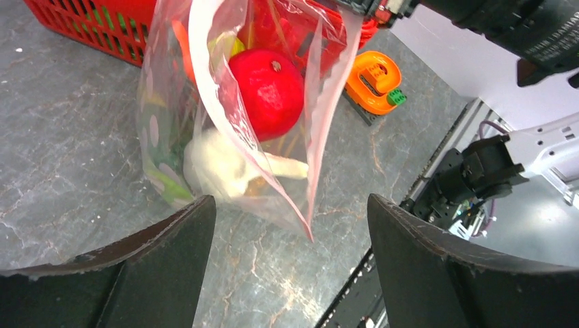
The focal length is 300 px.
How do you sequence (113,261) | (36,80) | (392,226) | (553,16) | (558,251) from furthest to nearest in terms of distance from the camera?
1. (558,251)
2. (36,80)
3. (553,16)
4. (392,226)
5. (113,261)

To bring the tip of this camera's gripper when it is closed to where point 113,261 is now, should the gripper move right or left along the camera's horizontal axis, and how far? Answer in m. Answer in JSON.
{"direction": "left", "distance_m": 0.043}

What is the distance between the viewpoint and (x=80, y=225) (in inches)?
13.58

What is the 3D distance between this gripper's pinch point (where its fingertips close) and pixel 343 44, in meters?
0.099

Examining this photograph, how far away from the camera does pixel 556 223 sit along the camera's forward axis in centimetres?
61.7

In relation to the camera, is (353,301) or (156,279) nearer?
(156,279)

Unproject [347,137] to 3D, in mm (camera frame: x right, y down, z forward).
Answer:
(95, -50, 530)

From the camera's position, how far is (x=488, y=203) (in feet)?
1.881

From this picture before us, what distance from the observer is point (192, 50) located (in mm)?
143

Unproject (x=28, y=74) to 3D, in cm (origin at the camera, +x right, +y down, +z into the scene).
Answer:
(-35.8, -12.2, 39.4)

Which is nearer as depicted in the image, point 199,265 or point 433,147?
point 199,265

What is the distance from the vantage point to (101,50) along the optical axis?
43.2 cm

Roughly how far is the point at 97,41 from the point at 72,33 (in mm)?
35

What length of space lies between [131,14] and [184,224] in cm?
34.4

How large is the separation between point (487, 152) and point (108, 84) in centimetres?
56.6

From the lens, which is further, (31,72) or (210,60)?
(31,72)

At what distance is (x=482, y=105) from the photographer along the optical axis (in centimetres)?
70.7

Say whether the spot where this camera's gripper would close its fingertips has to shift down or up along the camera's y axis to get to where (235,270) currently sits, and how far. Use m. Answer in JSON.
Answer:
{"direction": "down", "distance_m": 0.118}

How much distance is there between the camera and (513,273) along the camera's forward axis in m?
0.052

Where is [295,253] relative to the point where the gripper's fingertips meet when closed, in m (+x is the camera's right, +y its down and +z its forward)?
(0.004, 0.106, 0.267)

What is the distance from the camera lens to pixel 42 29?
0.425 m

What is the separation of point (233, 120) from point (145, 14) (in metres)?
0.272

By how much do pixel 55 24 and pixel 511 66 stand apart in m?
0.834

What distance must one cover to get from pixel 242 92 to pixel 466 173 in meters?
0.411

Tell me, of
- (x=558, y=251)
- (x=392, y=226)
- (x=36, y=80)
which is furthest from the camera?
(x=558, y=251)

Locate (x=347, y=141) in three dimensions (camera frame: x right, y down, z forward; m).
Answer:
(0.094, -0.041, 0.525)

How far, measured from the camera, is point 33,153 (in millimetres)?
358
